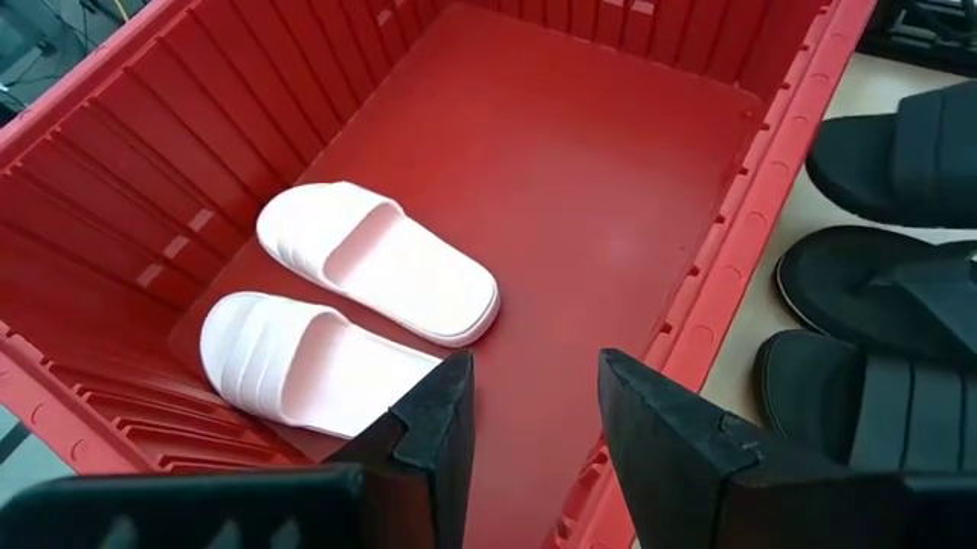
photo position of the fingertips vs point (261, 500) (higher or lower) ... Higher
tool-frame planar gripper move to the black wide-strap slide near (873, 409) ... Right by 0.232m, then down by 0.128m
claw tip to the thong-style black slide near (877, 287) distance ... 0.377m
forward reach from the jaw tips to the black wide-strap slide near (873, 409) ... 0.168m
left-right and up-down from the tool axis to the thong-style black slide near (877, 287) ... Right by 0.276m, then down by 0.075m
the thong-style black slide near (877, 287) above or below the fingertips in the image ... Above
